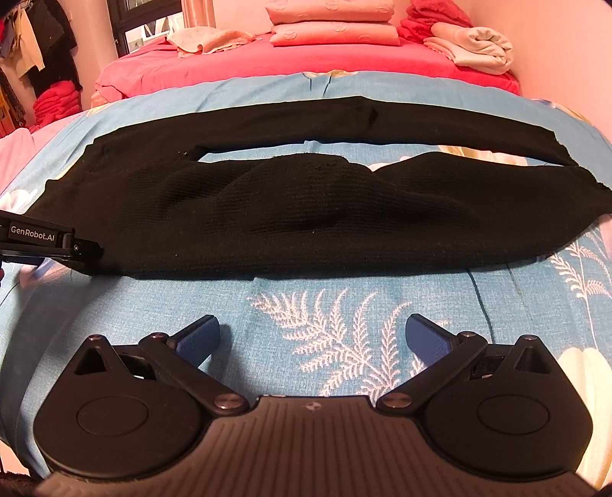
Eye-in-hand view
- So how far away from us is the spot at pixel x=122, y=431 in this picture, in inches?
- Approx. 1.5in
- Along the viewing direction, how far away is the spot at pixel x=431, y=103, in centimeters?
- Approx. 37.9cm
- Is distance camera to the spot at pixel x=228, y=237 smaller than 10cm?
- No
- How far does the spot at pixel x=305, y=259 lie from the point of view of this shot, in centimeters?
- Approx. 17.3cm
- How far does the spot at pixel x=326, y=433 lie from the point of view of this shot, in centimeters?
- Approx. 4.7cm
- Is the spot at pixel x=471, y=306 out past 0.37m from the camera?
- No
